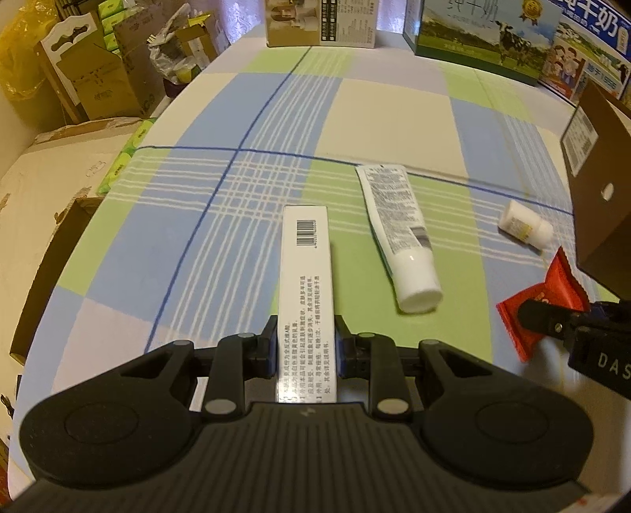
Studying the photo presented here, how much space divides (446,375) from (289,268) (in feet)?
0.308

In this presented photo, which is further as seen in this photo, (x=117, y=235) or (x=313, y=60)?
(x=313, y=60)

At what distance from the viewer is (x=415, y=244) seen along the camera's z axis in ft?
0.577

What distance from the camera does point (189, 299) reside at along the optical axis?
18.5 centimetres

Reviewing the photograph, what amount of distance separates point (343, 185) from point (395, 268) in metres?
0.095

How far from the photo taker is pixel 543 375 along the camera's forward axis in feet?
0.475

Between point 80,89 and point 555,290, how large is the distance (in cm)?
130.0

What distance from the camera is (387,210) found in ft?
0.685

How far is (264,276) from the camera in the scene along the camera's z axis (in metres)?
0.194

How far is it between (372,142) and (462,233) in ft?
0.403

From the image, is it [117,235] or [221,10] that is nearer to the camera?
[117,235]

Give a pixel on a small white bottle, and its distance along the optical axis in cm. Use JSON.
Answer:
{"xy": [527, 225], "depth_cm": 19.0}

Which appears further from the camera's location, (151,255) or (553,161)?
(553,161)

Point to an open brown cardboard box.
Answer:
(599, 177)

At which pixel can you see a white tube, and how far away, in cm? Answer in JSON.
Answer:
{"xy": [398, 233], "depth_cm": 18.7}

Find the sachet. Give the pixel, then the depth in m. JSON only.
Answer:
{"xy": [560, 284], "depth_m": 0.131}

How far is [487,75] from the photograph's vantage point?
1.254ft

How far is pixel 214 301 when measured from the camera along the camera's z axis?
0.184 meters

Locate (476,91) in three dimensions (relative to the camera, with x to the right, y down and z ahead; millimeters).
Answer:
(254, -242, 343)

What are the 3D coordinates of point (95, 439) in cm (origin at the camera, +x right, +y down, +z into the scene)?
(-4.4, 3.9, 4.0)

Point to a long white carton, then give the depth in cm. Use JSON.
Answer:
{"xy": [305, 284], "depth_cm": 14.2}

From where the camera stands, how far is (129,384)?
0.197 ft
